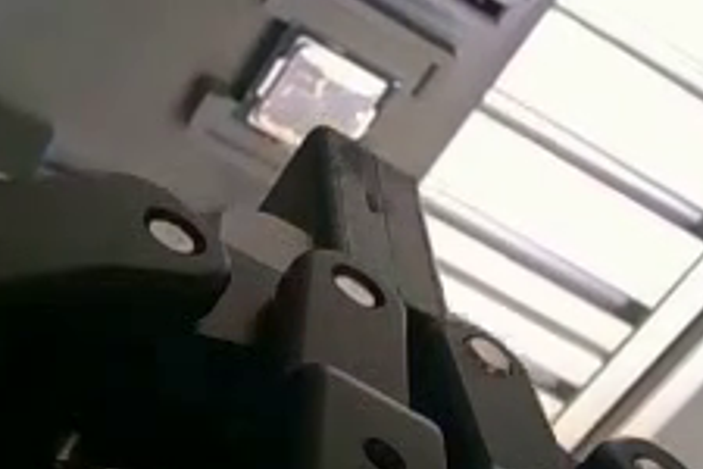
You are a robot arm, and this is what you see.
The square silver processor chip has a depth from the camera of 36.0 centimetres.
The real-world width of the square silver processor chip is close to 3.5 centimetres.
